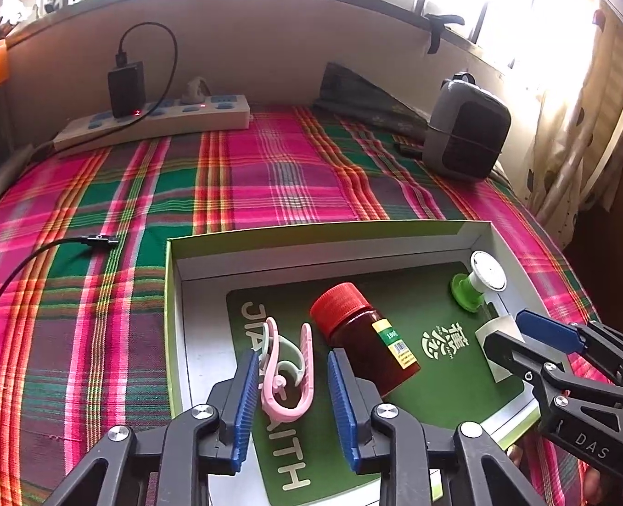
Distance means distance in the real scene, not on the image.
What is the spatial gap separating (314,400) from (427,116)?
0.455 m

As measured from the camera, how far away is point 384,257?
0.620 ft

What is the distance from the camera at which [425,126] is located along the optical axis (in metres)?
0.400

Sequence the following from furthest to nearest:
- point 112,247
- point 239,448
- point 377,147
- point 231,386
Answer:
1. point 377,147
2. point 112,247
3. point 231,386
4. point 239,448

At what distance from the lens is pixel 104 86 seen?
0.925 feet

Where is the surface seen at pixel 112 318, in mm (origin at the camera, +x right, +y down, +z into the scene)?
(-112, 34, 127)

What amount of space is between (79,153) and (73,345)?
10.43 inches

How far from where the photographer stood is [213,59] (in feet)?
1.063

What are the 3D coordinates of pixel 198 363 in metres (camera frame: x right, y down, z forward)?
(-0.055, 0.054, 0.123)

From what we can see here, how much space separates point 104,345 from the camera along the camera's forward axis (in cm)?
11.6

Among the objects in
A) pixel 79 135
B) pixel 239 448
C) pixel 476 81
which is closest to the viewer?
pixel 239 448

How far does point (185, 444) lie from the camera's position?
0.180 ft

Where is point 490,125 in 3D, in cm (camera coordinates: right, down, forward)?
(22.8, -16.8, 28.1)

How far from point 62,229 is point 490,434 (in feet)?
1.123

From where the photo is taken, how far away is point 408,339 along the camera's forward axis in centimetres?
15.7

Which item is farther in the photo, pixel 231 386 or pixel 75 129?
pixel 75 129

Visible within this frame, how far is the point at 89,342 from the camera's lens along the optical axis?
11.5cm

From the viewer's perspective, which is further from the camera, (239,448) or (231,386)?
(231,386)

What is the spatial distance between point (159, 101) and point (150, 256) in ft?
0.743

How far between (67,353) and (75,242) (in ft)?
0.277

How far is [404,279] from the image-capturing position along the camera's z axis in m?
0.190

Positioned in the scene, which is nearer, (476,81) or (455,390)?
(455,390)

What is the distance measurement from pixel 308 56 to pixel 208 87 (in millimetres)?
157
